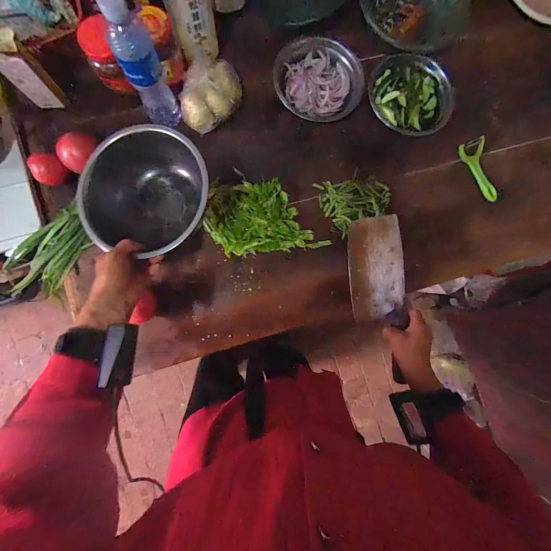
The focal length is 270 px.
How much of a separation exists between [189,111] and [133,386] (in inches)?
42.92

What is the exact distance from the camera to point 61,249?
0.52 m

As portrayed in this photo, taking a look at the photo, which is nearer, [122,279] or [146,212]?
[122,279]

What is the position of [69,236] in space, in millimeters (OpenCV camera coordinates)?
(-400, -76, 522)

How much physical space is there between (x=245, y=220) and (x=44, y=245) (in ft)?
1.29

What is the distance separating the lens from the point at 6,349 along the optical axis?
120.7cm

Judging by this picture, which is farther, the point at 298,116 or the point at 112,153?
the point at 298,116

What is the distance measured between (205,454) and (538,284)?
1163 millimetres

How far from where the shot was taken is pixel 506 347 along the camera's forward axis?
1.00m

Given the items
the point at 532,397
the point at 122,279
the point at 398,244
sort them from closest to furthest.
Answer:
the point at 122,279 → the point at 398,244 → the point at 532,397

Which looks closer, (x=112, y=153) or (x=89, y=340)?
(x=89, y=340)

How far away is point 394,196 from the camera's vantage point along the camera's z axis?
2.155 feet

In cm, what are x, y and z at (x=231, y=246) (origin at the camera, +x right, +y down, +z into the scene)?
(-9.0, -6.0, 54.8)

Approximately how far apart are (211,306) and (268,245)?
0.568 feet

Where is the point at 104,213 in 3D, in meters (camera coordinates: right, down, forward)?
(-0.310, -0.113, 0.487)

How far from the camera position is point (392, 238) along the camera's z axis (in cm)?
48.9

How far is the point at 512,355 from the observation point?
3.211 ft

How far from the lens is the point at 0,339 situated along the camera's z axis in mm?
1188

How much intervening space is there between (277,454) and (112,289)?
10.94 inches

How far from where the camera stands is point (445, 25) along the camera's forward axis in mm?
611

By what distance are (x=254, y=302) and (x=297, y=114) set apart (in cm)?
41.6

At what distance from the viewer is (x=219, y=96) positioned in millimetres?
521

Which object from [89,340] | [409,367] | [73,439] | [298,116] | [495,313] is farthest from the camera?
[495,313]
